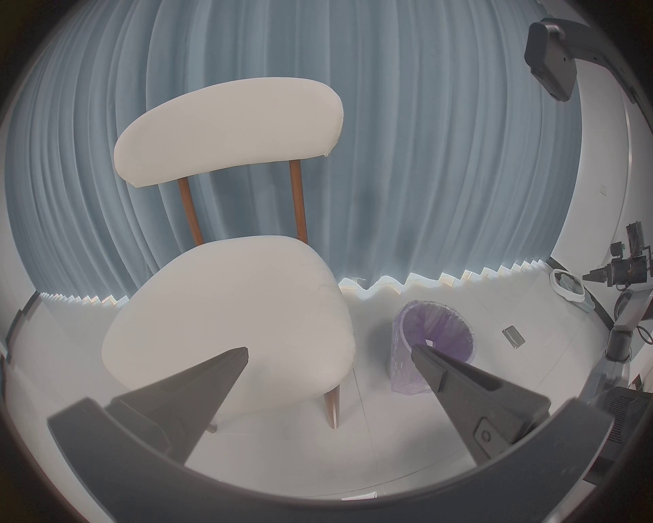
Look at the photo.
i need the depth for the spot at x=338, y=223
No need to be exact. The spot at x=338, y=223 sits about 0.68 meters away.
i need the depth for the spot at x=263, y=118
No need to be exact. The spot at x=263, y=118 sits about 0.27 meters away.
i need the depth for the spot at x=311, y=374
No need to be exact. The spot at x=311, y=374 sits about 0.17 meters away.
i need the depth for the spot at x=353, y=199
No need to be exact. The spot at x=353, y=199 sits about 0.69 meters away.
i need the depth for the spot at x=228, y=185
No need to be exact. The spot at x=228, y=185 sits about 0.51 meters away.
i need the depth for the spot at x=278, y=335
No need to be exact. The spot at x=278, y=335 sits about 0.20 meters away.
